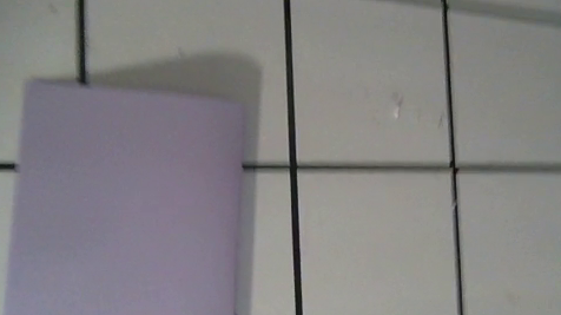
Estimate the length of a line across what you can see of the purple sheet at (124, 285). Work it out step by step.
Actual size ≈ 9.9 cm
Edges: (8, 276), (235, 295)
Apparent size = √((235 - 8)² + (295 - 276)²) = 228 px
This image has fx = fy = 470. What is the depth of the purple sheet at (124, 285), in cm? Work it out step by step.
Depth = focal length · actual size / apparent size = 470 · 9.9 / 228 = 20.4 cm
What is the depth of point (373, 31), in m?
0.262
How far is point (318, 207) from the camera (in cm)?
24.7
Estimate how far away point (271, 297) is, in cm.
23.6
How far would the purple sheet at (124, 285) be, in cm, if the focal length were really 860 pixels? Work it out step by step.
Depth = focal length · actual size / apparent size = 860 · 9.9 / 228 = 37.3 cm
